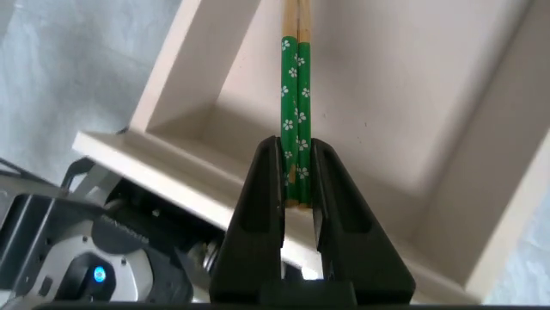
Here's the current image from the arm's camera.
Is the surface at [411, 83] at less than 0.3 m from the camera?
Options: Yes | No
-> No
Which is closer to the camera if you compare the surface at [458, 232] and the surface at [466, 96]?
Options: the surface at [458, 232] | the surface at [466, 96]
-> the surface at [458, 232]
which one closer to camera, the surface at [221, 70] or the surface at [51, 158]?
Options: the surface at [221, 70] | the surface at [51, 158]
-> the surface at [221, 70]
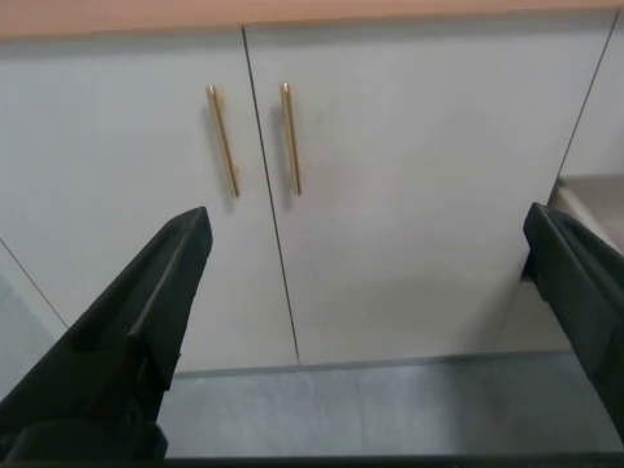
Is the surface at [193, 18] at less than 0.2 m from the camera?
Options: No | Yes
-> No
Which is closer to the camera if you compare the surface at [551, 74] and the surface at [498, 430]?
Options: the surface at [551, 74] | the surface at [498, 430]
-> the surface at [551, 74]
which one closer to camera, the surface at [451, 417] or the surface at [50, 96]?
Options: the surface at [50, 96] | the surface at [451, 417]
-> the surface at [50, 96]
